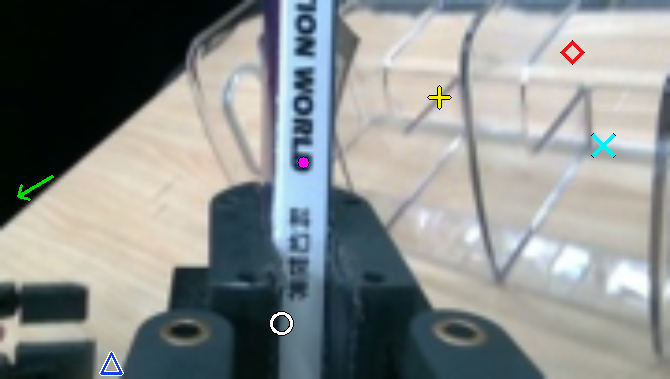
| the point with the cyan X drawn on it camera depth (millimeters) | 397 |
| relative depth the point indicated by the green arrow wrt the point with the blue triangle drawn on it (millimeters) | 1075 |
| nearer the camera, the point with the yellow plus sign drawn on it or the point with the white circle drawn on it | point with the white circle drawn on it |
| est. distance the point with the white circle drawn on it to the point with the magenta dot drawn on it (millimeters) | 22 |
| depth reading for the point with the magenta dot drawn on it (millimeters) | 85 |
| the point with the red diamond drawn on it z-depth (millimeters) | 471 |
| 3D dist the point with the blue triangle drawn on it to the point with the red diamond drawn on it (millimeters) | 385 |
